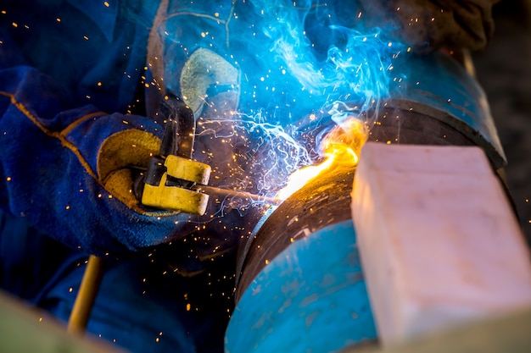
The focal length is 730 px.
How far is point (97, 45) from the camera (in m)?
0.915
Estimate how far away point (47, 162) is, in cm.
75.4
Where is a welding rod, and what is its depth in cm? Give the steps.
Location: (235, 194)
Opposite edges: (192, 187), (281, 201)
Apparent span = sqrt((281 - 192)**2 + (201 - 187)**2) = 90 px
True span ~ 9.0 cm
Distance from the camera = focal length * true span / apparent span = 730 * 9.0 / 90 = 73.0 cm
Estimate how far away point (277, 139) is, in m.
0.799
